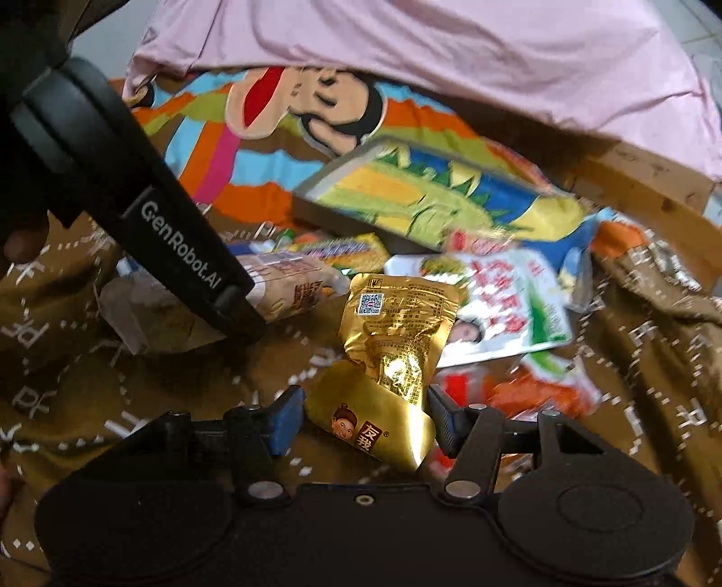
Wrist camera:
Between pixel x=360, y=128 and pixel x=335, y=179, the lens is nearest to pixel x=335, y=179.
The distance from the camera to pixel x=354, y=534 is 4.6 cm.
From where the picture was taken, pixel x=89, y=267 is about 19.2 cm away.
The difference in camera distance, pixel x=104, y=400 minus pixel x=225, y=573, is 9.7 cm.
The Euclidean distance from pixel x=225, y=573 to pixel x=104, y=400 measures 15.0 cm.
